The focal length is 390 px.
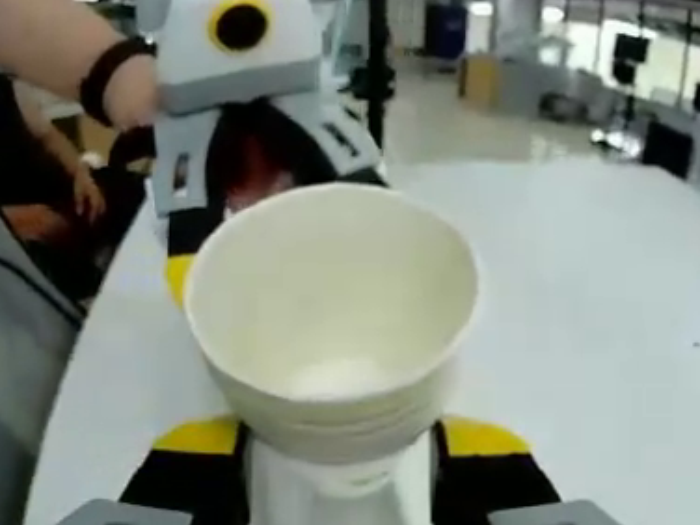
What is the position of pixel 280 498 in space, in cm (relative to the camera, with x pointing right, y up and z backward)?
(-3.9, -13.6, -19.6)

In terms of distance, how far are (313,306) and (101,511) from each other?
0.078m

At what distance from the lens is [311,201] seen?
0.340ft

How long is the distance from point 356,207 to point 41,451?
10.85 inches

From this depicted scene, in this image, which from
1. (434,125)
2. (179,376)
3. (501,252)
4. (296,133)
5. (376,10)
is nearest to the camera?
(296,133)

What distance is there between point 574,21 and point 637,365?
19.675 feet

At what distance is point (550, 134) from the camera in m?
4.178

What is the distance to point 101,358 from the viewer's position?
27.3 centimetres

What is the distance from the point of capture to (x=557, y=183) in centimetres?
64.2

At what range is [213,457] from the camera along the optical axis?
0.266 feet

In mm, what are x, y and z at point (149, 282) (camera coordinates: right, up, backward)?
(-202, -22, -365)

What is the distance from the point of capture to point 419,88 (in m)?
5.560

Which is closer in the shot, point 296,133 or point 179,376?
point 296,133

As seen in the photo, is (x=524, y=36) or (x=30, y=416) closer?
(x=30, y=416)

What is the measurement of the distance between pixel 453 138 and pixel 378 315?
4.020 meters

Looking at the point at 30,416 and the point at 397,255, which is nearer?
the point at 397,255

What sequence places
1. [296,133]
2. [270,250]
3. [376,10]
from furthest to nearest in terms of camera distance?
[376,10], [296,133], [270,250]

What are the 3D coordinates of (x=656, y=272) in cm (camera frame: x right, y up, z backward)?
(39.9, -1.8, -40.2)

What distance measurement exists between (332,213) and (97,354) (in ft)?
0.929

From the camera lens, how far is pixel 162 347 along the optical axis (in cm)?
29.2

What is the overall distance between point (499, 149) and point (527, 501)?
13.014ft

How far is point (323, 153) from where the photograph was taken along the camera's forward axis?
168 mm

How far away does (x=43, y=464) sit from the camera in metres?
0.182
